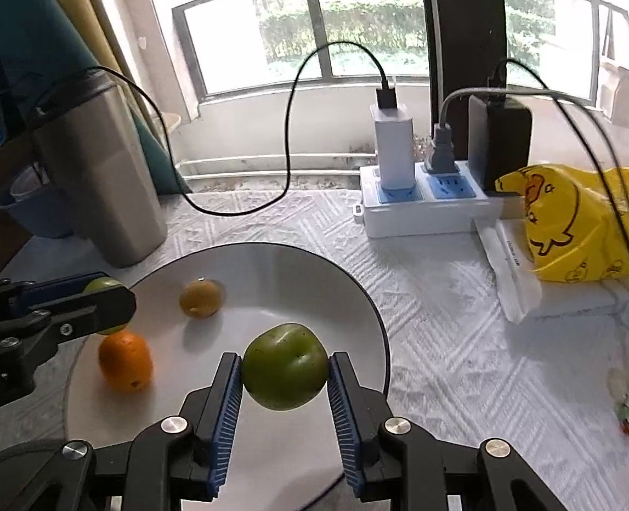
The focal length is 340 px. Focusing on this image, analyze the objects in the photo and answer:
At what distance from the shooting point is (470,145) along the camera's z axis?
23.8 centimetres

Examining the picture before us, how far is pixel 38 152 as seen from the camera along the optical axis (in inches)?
7.42

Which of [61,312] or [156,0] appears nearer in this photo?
[61,312]

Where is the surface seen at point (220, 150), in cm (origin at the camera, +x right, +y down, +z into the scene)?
(-54.9, -63.3, 189.4)

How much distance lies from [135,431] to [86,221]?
0.590 feet

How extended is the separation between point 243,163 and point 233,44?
0.707 meters

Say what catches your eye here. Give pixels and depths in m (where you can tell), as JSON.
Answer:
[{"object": "plate", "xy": [366, 321], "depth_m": 0.160}, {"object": "yellow bag", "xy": [585, 227]}]

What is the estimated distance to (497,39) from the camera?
22.1cm

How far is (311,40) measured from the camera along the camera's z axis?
148.8 cm

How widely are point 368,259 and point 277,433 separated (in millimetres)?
133

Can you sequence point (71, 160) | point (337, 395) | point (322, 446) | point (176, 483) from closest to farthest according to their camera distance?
point (176, 483), point (337, 395), point (322, 446), point (71, 160)

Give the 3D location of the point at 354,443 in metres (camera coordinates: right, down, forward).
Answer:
(0.011, 0.045, 0.073)

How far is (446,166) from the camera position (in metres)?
0.253

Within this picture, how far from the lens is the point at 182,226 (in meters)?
0.300

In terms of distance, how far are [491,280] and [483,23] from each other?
0.725ft

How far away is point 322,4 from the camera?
4.388 ft

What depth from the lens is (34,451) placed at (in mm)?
131

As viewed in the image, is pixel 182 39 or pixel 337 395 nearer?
pixel 337 395
